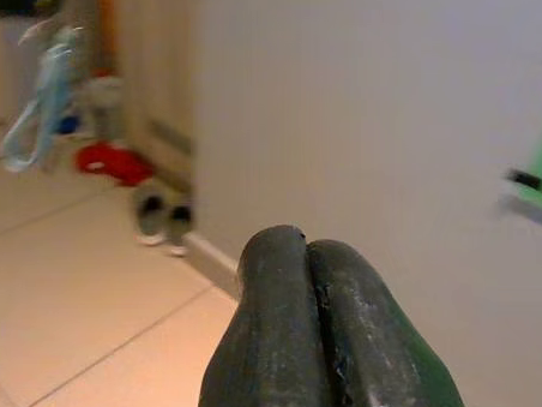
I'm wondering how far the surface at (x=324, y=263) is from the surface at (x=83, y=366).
approx. 1.039 m
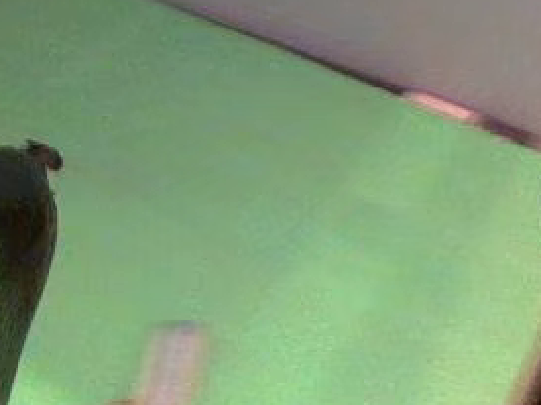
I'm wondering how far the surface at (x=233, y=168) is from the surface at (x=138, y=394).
approx. 0.138 m
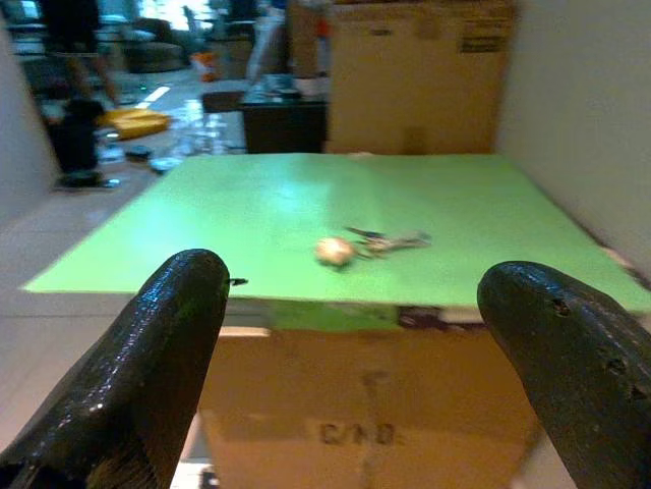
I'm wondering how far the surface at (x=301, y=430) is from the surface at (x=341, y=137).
approx. 0.535 m
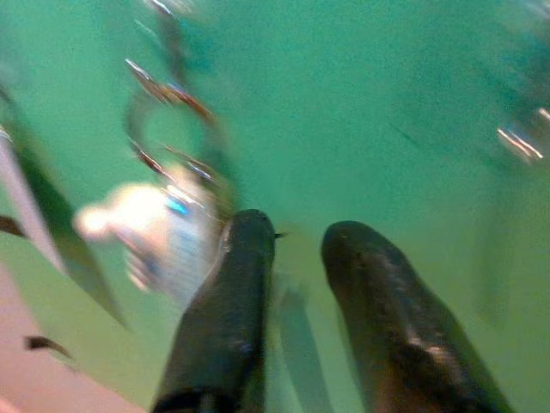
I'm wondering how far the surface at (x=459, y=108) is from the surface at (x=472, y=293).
approx. 0.054 m
